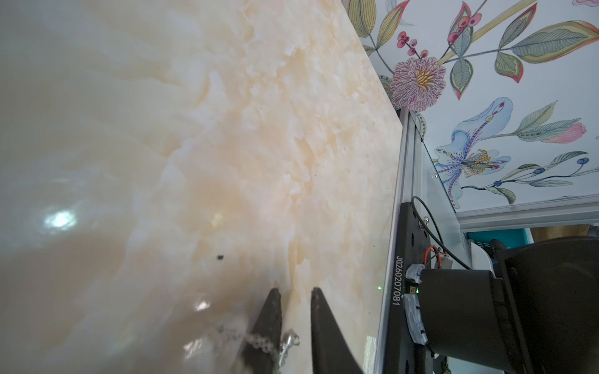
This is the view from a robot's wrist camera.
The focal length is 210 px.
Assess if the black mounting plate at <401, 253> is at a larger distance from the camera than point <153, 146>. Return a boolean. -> True
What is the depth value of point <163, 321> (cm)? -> Somewhere near 7.0 cm.
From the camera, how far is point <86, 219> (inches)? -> Depth: 2.5 in.
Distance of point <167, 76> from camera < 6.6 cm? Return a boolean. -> False
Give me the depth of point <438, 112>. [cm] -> It's 37.7 cm away.
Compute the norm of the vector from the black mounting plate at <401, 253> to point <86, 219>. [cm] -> Around 22.6 cm, point to point.
